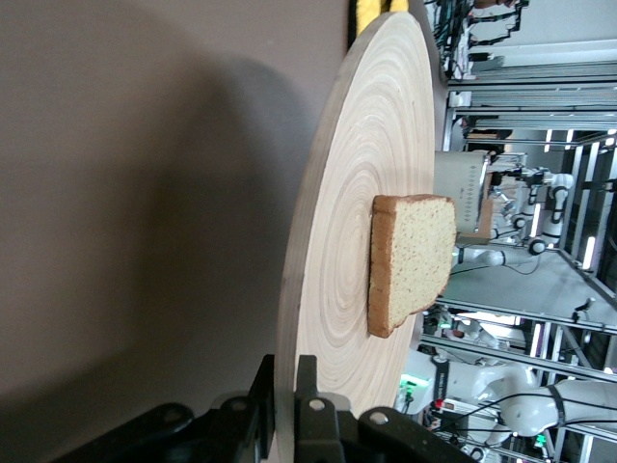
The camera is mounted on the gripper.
Input: Based on this photo, what's the distance between the bread at column 415, row 260 and point column 395, row 323, in cm?
Output: 5.1
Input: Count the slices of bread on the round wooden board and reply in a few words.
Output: One slice
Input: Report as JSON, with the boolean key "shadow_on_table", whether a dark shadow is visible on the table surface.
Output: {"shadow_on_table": true}
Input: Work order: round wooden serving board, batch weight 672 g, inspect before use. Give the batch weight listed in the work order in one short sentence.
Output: The listed batch weight is 672 g.
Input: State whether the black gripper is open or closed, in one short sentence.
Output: The gripper is partly open, with a narrow gap between its fingers.
